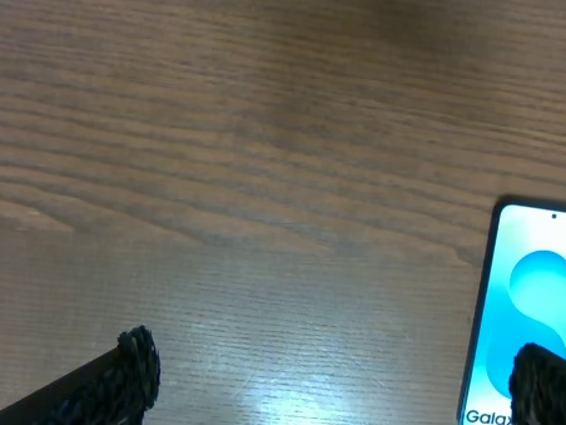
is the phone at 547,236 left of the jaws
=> No.
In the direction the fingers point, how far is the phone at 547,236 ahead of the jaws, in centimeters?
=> About 16.0 cm.
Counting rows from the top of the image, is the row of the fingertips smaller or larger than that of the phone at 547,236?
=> Larger.
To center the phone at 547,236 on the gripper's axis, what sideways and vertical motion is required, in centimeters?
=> Right: 13.7 cm, down: 4.9 cm.
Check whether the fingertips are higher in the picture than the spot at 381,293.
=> No.
